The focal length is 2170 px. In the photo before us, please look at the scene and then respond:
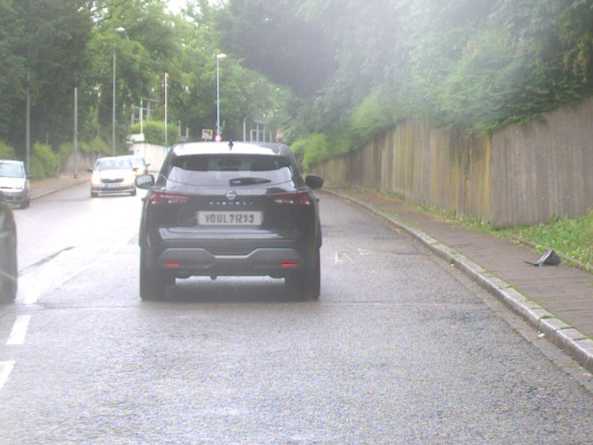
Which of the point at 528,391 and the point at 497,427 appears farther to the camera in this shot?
the point at 528,391

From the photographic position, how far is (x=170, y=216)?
20680 mm

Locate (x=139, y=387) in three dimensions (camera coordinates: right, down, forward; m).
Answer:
(-1.01, 1.06, 14.07)

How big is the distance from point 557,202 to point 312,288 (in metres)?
17.2

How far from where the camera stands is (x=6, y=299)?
19.3 m

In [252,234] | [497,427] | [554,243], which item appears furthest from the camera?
[554,243]

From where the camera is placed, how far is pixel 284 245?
68.3ft

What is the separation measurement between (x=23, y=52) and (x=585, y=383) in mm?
56743

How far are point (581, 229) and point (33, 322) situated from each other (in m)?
13.3

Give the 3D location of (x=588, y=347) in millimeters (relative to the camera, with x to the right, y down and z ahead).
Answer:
(2161, 920, 16036)

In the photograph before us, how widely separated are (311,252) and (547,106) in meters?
17.7

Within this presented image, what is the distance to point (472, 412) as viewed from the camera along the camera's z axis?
501 inches

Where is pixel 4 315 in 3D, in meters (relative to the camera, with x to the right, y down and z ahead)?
(-2.60, 0.83, 19.38)

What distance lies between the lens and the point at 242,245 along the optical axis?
20.8 metres

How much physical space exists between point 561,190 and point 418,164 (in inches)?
1101

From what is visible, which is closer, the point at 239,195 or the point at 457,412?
the point at 457,412

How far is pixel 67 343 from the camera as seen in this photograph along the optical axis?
1704 cm

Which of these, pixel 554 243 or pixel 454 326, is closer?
pixel 454 326

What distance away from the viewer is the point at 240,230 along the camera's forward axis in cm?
2088

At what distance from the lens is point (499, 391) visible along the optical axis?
1377 cm

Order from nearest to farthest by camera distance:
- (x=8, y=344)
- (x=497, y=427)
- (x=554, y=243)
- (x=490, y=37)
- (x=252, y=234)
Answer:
1. (x=497, y=427)
2. (x=8, y=344)
3. (x=252, y=234)
4. (x=554, y=243)
5. (x=490, y=37)

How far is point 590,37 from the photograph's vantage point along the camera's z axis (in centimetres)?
3743

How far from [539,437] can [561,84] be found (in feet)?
87.2
